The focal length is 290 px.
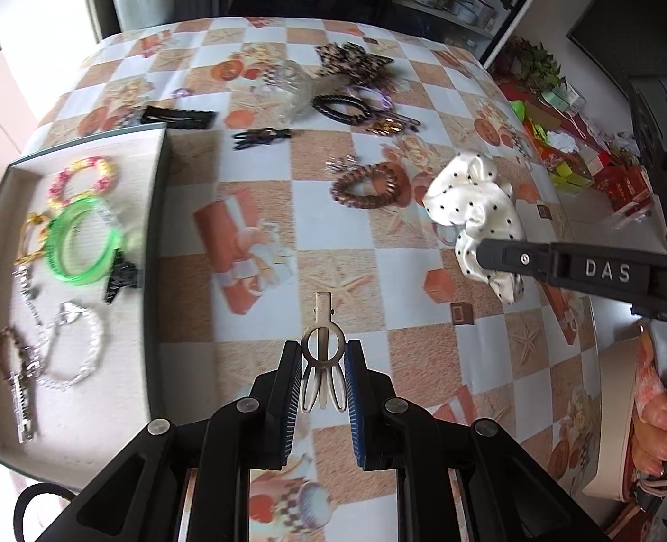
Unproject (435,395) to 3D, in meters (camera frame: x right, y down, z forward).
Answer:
(0.082, 0.098, 0.208)

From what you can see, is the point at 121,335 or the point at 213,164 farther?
the point at 213,164

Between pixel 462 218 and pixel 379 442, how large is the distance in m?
0.137

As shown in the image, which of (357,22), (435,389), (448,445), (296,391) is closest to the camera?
(448,445)

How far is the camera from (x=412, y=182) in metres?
0.271

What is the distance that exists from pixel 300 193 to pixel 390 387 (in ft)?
0.612

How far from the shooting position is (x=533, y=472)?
0.047 metres

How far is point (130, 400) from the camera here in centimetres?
15.5

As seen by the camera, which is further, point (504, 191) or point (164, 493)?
point (504, 191)

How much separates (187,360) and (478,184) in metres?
0.222

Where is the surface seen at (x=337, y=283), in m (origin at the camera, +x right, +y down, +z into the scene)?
(0.003, 0.009, 0.221)

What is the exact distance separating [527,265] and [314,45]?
404 mm

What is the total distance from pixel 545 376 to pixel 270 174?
0.340 metres

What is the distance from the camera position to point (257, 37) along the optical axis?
0.320 m

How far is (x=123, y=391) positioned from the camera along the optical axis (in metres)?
0.155

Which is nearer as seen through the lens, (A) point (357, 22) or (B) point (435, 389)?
(B) point (435, 389)

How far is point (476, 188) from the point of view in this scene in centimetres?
15.3

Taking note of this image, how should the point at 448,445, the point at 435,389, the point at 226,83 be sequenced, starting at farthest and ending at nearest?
the point at 226,83 → the point at 435,389 → the point at 448,445

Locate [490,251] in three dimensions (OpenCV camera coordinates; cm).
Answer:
(9.5, -1.2, 15.9)

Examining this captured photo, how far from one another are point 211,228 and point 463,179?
185 millimetres

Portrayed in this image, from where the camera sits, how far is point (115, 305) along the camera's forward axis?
0.173 meters

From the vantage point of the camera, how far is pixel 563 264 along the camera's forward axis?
0.095m

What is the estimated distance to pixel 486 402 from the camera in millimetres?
214
